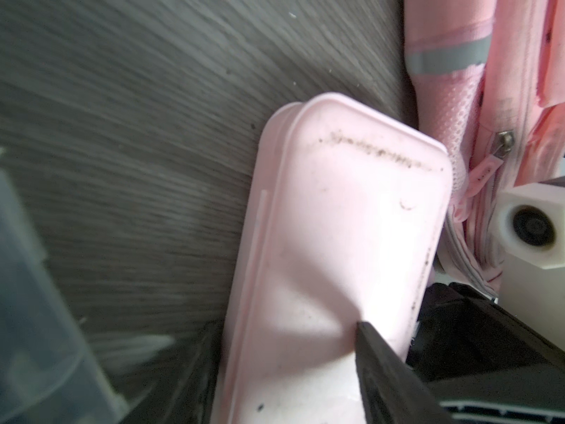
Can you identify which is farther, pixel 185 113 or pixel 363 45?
pixel 363 45

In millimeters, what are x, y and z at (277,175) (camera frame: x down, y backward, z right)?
(-11, -76, -1)

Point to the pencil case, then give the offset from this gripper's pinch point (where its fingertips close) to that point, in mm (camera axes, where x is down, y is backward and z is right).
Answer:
(341, 239), offset (-39, 11, 21)

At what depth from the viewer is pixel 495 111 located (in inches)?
5.58

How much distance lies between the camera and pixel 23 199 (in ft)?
0.183

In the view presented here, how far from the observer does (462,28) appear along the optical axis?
0.100 meters

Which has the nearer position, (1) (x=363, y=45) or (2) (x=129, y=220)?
(2) (x=129, y=220)

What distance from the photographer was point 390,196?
0.291 ft

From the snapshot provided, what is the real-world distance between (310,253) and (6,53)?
87 mm

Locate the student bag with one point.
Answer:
(539, 73)

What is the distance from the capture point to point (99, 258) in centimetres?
6.8

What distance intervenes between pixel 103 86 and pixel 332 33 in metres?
0.088

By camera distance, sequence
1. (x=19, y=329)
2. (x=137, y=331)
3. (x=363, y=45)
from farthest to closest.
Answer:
1. (x=363, y=45)
2. (x=137, y=331)
3. (x=19, y=329)

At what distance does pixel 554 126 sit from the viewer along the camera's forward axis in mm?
163

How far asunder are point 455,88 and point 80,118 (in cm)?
14.8

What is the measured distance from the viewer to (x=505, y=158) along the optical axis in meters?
0.154

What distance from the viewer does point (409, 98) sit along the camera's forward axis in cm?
15.1

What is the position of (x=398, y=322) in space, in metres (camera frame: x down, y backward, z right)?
(0.044, -0.104, 0.050)

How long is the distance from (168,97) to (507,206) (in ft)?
0.552
